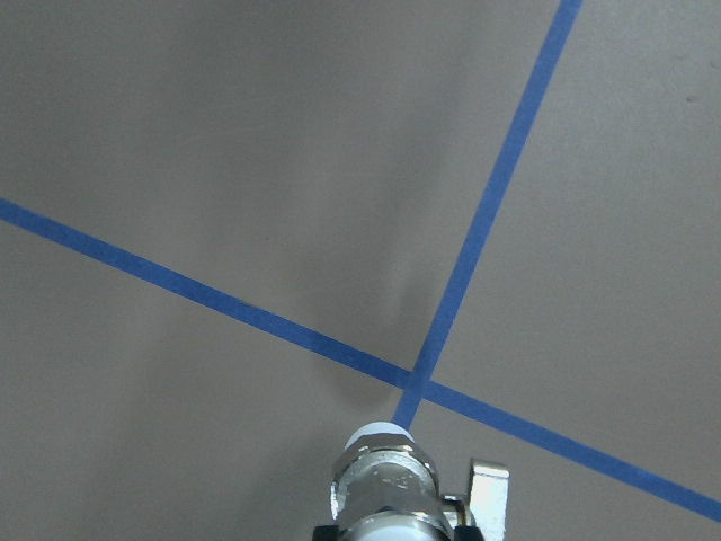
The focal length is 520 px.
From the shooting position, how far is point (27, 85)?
0.261 metres

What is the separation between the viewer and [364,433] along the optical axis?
219 millimetres

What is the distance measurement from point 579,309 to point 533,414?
5.9cm

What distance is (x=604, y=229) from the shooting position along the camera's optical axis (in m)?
0.264

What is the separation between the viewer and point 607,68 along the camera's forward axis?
0.856ft

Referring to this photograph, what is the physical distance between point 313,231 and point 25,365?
0.163 metres

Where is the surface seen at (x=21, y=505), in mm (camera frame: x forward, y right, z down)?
(270, -176, 121)

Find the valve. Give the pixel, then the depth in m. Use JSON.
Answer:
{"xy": [383, 484], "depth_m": 0.165}

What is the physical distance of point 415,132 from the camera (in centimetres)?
26.2

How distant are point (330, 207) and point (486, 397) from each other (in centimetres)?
12.5

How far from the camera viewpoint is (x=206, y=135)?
26.2cm

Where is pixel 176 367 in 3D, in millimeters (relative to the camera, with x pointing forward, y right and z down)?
(267, -94, 49)

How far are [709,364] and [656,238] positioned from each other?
71mm

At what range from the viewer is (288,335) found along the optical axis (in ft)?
0.872

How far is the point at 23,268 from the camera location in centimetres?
26.5
